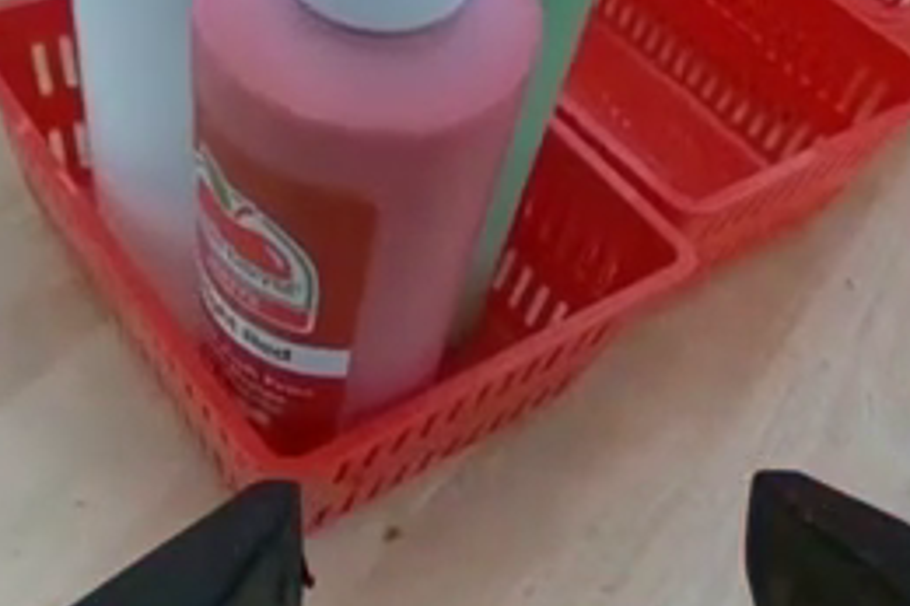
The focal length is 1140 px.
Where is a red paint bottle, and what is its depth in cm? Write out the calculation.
Location: (369, 15)
Edge pixels: (197, 105), (519, 105)
Apparent span = 519 − 197 = 322 px
Real span ≈ 4.6 cm
Depth = focal length × real span ÷ apparent span = 1140 × 4.6 ÷ 322 = 16.3 cm
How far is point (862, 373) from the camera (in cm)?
31.7
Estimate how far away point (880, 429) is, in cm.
30.5
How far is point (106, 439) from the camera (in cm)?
26.7
